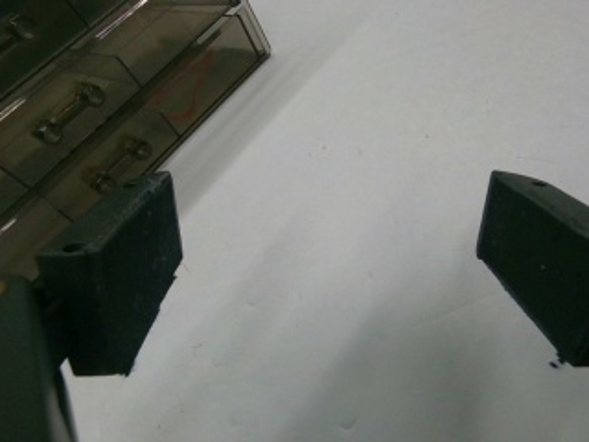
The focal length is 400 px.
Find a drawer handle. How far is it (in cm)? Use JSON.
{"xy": [91, 96], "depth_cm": 18.2}
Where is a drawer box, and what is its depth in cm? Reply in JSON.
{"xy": [67, 104], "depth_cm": 17.9}
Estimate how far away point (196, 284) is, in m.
0.163
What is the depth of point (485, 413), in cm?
10.3
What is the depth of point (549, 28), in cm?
17.8
